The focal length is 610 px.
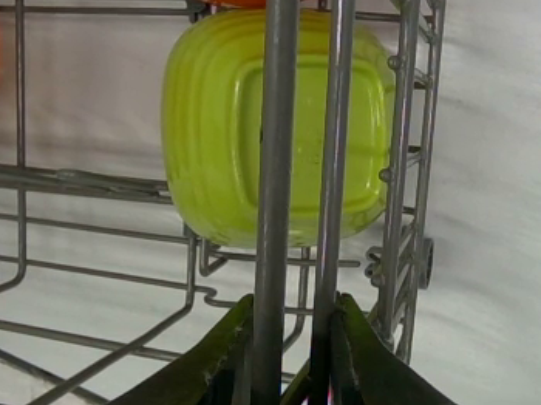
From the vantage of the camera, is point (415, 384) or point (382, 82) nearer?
point (415, 384)

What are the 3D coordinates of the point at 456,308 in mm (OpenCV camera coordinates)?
(99, 56, 316)

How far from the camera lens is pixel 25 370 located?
41.9cm

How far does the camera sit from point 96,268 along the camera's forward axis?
0.386 meters

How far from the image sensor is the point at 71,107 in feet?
1.193

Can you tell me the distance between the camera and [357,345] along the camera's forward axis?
106mm

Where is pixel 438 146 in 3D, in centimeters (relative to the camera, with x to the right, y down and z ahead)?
(8.5, -2.9, 30.6)

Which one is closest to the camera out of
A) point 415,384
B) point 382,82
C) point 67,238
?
point 415,384

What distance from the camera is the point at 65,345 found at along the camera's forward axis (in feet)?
1.330

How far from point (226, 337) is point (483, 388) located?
25.1cm

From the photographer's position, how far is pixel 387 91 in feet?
0.708

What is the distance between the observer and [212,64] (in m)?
0.216

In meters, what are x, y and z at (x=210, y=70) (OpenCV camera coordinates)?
(-0.020, -0.045, 0.215)

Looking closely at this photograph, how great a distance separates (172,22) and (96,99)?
0.064 metres

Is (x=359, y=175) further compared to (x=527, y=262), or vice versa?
(x=527, y=262)

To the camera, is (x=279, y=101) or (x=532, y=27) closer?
(x=279, y=101)

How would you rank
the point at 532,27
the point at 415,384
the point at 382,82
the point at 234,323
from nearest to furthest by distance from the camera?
the point at 415,384 < the point at 234,323 < the point at 382,82 < the point at 532,27

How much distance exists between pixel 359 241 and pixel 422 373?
0.083 meters

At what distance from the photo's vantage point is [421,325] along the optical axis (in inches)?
12.74

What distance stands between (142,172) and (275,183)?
10.44 inches

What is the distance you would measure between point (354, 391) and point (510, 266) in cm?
24.1

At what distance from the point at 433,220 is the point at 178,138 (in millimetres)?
149

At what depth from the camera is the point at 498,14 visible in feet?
0.944
